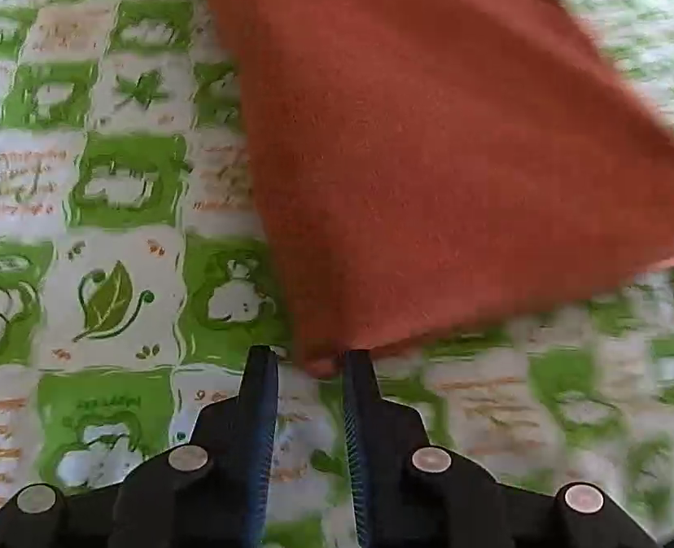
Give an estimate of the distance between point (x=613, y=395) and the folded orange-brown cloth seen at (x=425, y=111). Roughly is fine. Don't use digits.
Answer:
fourteen centimetres
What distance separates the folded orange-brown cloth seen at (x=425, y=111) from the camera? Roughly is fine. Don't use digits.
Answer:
nineteen centimetres
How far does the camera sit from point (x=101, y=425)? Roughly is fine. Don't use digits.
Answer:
thirteen centimetres
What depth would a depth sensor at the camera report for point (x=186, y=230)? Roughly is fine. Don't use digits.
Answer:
seventeen centimetres
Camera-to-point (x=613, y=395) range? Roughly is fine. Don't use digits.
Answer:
nineteen centimetres
